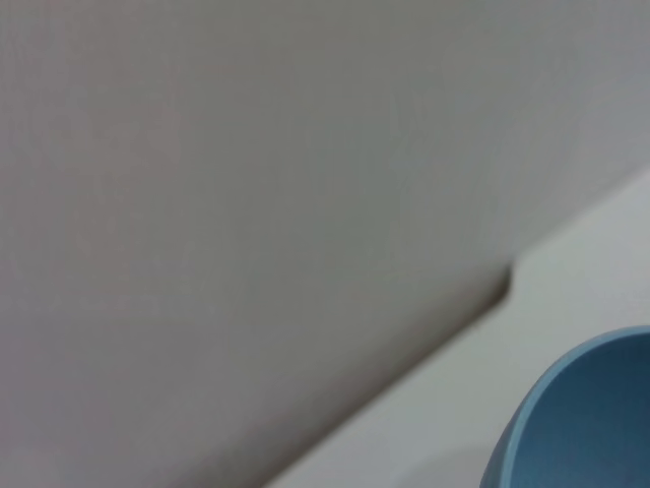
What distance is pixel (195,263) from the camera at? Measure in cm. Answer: 26.7
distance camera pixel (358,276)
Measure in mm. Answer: 351
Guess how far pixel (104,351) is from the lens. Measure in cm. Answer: 25.6
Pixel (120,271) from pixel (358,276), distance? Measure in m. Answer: 0.147
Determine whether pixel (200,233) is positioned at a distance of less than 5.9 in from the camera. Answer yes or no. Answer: no
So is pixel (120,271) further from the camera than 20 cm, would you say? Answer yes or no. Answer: yes
